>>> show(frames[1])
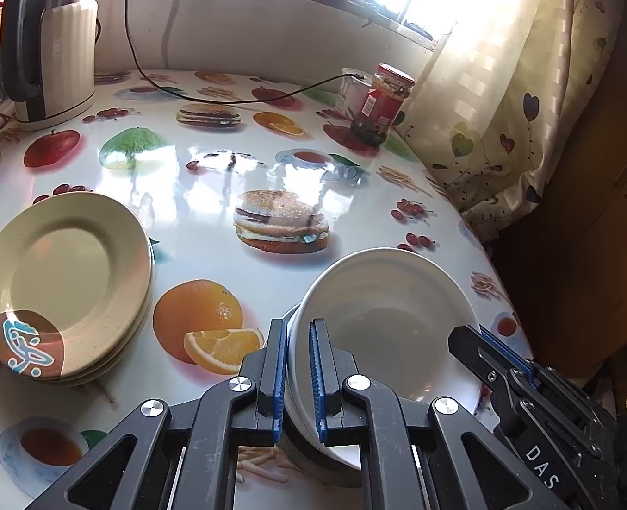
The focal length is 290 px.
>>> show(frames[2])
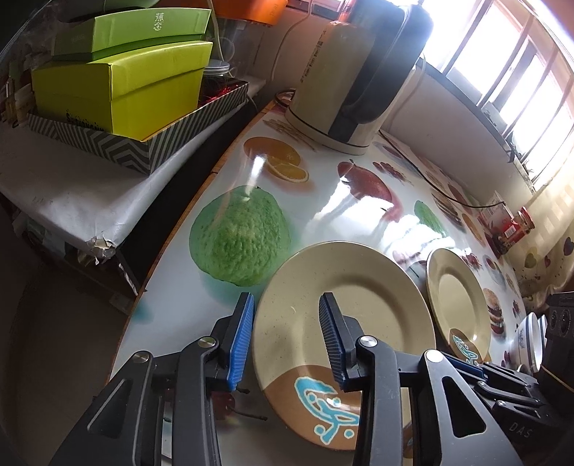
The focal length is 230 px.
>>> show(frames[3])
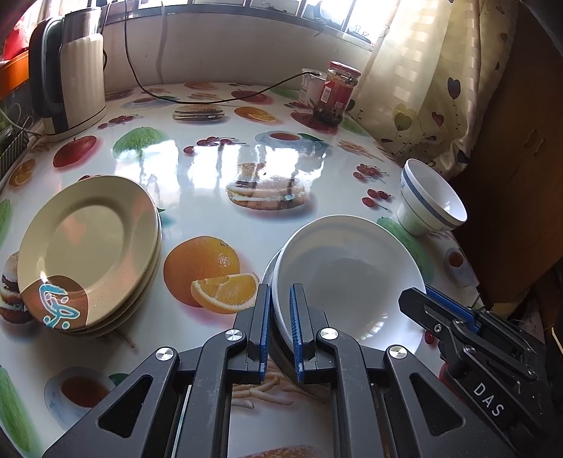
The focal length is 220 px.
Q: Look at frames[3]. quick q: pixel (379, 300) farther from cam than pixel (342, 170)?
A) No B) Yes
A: A) No
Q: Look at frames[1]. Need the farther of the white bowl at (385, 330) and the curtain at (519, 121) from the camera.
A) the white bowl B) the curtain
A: B) the curtain
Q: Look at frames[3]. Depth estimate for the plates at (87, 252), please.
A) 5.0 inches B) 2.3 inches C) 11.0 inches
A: A) 5.0 inches
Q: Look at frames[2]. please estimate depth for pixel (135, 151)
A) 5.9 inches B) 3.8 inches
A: A) 5.9 inches
